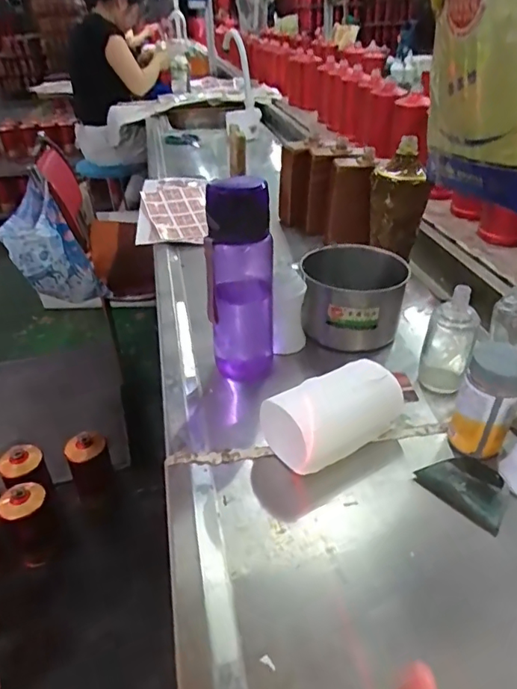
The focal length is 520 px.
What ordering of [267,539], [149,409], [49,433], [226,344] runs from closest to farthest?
[267,539]
[226,344]
[49,433]
[149,409]

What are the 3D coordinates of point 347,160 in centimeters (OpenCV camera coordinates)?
(15.4, -31.8, 90.1)

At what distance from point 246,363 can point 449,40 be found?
393 mm

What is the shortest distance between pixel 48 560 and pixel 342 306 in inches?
34.06

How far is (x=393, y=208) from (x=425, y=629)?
0.577m

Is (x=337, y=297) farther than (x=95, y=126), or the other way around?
(x=95, y=126)

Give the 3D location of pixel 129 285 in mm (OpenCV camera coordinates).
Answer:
(-334, -152, 1355)

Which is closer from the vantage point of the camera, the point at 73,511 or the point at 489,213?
the point at 489,213

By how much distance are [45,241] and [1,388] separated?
57.6 centimetres

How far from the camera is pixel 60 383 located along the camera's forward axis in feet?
4.801

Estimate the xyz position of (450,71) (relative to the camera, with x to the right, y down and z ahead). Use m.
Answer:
(0.131, -0.187, 0.357)

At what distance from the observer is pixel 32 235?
1125 millimetres

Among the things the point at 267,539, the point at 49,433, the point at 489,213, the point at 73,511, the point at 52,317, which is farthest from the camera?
the point at 52,317

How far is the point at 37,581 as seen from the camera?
103.5cm

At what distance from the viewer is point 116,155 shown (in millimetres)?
2509

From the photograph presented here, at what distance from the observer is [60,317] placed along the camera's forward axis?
2.024 m

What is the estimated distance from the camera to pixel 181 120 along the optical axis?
212.3cm

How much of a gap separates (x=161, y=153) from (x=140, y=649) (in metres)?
1.411

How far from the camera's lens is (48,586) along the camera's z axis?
1.031m

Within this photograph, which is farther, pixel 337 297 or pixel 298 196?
pixel 298 196

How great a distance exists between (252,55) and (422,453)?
232.9 cm

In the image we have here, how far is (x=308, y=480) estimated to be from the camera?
1.642 feet

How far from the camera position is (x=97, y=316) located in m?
2.028
